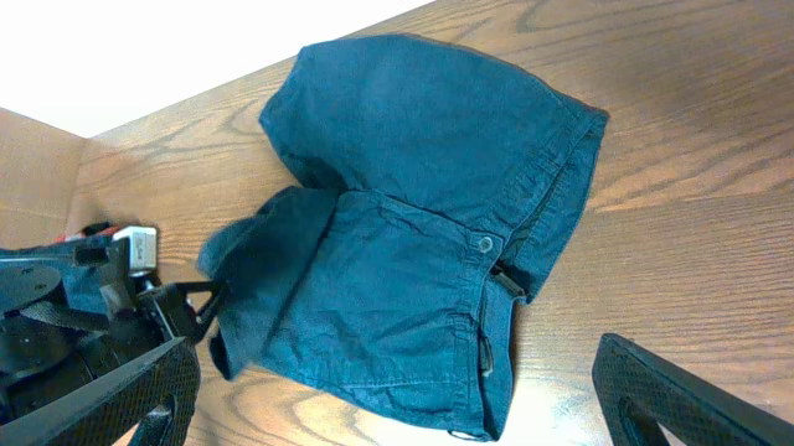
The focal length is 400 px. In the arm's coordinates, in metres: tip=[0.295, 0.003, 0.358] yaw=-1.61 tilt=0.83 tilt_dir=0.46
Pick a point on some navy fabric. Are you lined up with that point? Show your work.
Navy fabric: pixel (437, 149)
Spot straight below the gripper: (561, 344)
Offset right in the picture: about -0.121 m
Offset up in the picture: about 0.234 m
Picture right, in the arm's axes = (cos(yaw), sin(yaw)) = (cos(-1.61), sin(-1.61)) = (-0.039, -0.999)
Picture up, in the arm's axes = (-sin(yaw), cos(yaw)) = (0.999, -0.039)
Move = offset right * picture right + offset up * picture up = -0.121 * (-0.039, -0.999) + 0.234 * (0.999, -0.039) = (0.238, 0.112) m
New position = tip + move = (0.295, 0.003) + (0.238, 0.112) = (0.533, 0.115) m
Length of the move = sqrt(0.238^2 + 0.112^2) = 0.263 m
Lined up (within 0.02 m)? 0.263 >= 0.02, so no
